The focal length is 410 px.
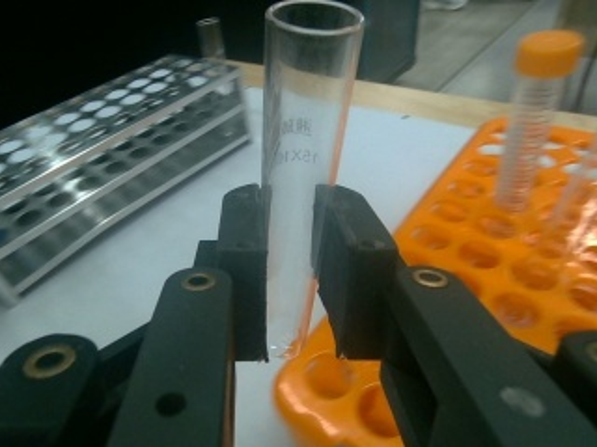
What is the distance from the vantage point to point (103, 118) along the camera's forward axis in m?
0.292

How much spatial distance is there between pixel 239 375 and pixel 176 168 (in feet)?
0.615

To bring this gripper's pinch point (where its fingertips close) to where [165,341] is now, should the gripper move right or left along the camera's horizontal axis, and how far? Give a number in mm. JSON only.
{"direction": "left", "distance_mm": 17}

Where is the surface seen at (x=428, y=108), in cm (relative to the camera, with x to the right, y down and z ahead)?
(13.8, -12.3, 44.9)

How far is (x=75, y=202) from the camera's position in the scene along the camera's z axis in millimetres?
268

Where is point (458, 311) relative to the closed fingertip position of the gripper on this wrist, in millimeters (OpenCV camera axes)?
(27, 8, -45)

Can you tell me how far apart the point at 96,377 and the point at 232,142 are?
0.329m

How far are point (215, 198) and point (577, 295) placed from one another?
0.792ft

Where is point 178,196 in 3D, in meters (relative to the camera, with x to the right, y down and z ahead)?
(-0.101, -0.023, 0.332)

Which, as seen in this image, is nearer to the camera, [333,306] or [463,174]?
[333,306]

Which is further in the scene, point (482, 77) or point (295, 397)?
point (482, 77)

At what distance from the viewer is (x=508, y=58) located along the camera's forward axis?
2.185m

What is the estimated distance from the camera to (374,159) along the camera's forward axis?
350mm

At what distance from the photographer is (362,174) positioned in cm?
33.4

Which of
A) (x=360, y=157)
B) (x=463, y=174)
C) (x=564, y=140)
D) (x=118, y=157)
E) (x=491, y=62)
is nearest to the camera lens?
(x=463, y=174)

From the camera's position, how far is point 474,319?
66 millimetres

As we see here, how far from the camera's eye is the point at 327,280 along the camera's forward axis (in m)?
0.090

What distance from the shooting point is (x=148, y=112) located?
294mm

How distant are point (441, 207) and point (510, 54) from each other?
2396mm

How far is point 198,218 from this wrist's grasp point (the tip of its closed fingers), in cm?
21.1

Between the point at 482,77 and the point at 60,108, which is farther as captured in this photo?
the point at 482,77

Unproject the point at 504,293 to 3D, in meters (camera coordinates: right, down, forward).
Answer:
(0.086, 0.029, 0.179)

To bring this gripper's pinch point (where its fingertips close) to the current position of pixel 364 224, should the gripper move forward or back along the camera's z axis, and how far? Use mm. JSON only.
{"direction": "back", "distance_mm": 30}

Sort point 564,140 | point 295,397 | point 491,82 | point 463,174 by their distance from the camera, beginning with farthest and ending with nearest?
point 491,82 > point 564,140 > point 463,174 > point 295,397

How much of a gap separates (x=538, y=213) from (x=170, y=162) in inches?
10.08

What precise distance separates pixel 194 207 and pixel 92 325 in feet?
0.389

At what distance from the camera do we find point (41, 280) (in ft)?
0.893
